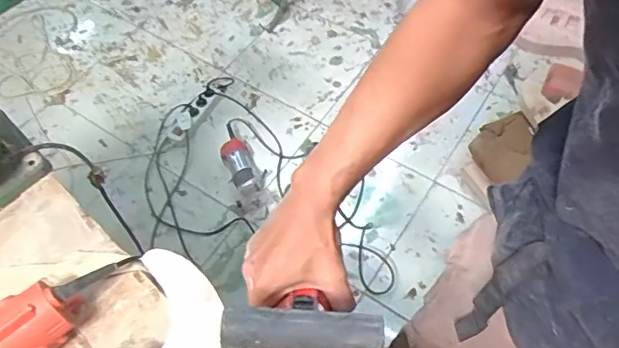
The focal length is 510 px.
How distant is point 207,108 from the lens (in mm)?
1550

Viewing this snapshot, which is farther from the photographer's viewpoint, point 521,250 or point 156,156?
point 156,156

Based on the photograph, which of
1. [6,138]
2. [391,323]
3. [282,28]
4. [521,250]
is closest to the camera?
[521,250]

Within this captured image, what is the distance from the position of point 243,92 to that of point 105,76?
46.0cm

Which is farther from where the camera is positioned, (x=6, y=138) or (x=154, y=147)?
(x=154, y=147)

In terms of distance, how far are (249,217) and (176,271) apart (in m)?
0.832

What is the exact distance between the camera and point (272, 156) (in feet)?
4.897

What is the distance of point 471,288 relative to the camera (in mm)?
618

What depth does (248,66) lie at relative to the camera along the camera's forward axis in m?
1.686

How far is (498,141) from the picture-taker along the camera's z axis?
1.380m

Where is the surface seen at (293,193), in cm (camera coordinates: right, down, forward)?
(-1.5, 1.8, 47.8)

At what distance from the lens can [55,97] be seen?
159.4 cm

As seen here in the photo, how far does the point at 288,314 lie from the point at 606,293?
0.216m

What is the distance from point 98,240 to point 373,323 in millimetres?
397

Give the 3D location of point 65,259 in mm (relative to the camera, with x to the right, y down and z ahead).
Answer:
(-293, 103, 609)

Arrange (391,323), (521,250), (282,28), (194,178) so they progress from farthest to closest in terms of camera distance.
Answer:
(282,28) → (194,178) → (391,323) → (521,250)

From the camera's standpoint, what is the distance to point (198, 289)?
0.548 m

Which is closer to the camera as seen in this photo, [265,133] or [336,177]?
[336,177]

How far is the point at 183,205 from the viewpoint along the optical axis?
1.419 metres

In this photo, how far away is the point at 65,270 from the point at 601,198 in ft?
1.846

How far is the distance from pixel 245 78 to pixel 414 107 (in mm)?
1268

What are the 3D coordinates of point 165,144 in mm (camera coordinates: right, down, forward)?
(-434, -89, 1520)

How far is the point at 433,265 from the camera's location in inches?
52.20
